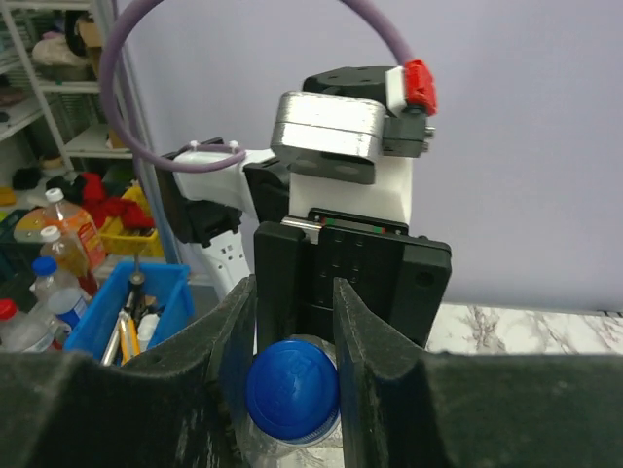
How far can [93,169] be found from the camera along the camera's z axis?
2.52 meters

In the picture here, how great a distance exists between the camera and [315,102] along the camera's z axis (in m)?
0.14

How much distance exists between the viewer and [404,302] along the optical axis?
0.17 metres

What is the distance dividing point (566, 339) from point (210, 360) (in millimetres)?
906

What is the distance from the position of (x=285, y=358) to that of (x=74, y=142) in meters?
2.81

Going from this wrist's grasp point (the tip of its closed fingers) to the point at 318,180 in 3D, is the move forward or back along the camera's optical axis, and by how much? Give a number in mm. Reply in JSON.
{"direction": "forward", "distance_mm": 38}

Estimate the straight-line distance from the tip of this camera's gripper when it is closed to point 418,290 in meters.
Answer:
0.05

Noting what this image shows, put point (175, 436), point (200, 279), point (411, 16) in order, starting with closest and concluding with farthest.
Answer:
point (175, 436) < point (411, 16) < point (200, 279)

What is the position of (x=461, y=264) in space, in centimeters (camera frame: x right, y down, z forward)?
(32.3, 6.1, 83.3)

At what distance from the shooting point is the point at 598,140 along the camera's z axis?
646mm

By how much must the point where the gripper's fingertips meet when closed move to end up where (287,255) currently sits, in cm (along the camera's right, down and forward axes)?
(-0.6, -1.1, 2.4)

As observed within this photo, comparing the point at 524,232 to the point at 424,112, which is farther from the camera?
the point at 524,232

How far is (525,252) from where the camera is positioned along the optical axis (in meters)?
0.80

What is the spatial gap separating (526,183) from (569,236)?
0.17m

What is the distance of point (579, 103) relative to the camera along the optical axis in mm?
611

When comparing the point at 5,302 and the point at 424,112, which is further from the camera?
the point at 5,302

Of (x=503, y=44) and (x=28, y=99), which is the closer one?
(x=503, y=44)

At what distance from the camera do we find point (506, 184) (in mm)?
709

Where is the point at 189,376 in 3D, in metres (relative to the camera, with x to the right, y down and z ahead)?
(-0.023, 0.025, 0.068)

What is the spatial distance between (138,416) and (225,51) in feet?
2.13

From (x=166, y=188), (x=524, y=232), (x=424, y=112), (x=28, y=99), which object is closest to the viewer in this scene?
(x=424, y=112)

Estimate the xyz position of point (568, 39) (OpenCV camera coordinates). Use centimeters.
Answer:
(37.6, -29.1, 55.6)

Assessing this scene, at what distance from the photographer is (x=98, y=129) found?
256.1 centimetres

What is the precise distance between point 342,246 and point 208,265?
0.39 metres

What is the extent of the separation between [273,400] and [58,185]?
233.5 cm

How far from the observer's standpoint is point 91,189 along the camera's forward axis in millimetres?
2061

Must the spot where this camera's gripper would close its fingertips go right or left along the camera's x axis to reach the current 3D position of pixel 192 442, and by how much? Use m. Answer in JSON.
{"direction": "left", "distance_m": 0.017}
